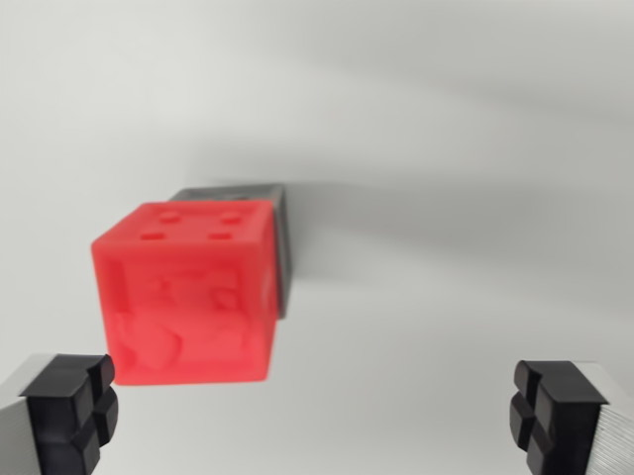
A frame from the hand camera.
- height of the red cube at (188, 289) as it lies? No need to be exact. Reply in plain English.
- It stands 0.11 meters high.
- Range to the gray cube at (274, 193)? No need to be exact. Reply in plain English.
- It's about 0.25 meters away.
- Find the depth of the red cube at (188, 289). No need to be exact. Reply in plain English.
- I'd estimate 0.17 meters.
